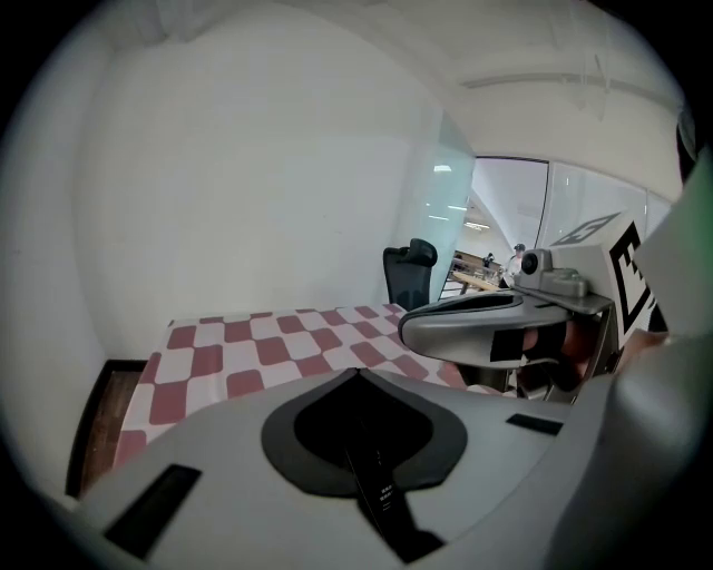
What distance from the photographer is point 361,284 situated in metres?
1.356

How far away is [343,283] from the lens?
126.0 centimetres

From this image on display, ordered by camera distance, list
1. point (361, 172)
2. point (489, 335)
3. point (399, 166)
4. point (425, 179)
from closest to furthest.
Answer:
1. point (489, 335)
2. point (361, 172)
3. point (399, 166)
4. point (425, 179)

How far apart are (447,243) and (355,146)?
1.449 metres

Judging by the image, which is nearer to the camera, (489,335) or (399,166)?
(489,335)

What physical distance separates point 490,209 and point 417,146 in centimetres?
215.6

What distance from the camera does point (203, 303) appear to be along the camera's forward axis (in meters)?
0.784

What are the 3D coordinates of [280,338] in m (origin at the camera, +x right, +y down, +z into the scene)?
(-0.185, 0.126, 0.380)

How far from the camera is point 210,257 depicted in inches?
28.70

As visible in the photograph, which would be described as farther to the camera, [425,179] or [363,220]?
[425,179]

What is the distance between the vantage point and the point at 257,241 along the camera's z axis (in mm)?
839

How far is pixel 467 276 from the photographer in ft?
7.568

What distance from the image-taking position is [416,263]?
109.9cm

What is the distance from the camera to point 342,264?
1189 mm

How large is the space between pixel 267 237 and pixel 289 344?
28.52 inches

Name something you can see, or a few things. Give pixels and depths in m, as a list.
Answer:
- black office chair [410,273]: 1.105 m
- red-and-white checked tablecloth [279,347]: 0.351 m

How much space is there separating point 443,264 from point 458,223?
53.1 centimetres

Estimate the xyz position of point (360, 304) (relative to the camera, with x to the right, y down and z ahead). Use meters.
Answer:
(0.034, 0.148, 1.435)
